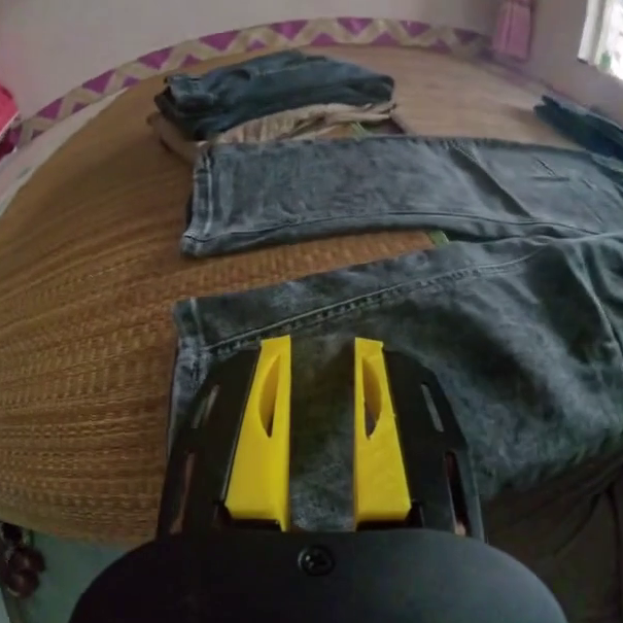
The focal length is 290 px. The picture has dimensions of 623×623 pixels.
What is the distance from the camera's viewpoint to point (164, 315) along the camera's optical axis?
0.27 m

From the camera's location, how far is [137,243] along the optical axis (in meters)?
0.35

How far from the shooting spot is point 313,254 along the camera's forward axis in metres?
0.30

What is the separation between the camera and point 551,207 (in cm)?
36.5

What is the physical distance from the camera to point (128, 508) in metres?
0.17

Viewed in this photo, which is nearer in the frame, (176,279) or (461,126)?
(176,279)

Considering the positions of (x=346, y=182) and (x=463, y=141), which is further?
(x=463, y=141)

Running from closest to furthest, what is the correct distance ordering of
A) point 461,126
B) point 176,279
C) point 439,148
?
1. point 176,279
2. point 439,148
3. point 461,126

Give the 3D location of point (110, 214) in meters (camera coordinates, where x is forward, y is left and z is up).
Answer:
(0.407, 0.332, 0.166)

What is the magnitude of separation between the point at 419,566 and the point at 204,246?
0.32 meters

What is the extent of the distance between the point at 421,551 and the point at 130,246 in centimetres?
42.7

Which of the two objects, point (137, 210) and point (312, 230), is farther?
point (137, 210)

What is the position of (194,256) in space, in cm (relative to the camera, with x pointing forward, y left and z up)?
(31.6, 13.3, 6.3)

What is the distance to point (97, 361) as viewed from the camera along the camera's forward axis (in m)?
0.25

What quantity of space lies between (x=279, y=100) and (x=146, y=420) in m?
0.50

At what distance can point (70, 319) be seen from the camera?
289 mm

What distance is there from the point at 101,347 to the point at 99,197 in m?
0.37

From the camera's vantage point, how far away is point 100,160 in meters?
0.59

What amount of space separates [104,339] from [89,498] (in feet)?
0.53

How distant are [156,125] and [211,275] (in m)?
0.50

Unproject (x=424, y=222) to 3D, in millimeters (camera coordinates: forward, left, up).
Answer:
(309, -127, 103)

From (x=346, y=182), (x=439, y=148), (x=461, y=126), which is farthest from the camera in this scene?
(x=461, y=126)

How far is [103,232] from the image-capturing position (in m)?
0.38
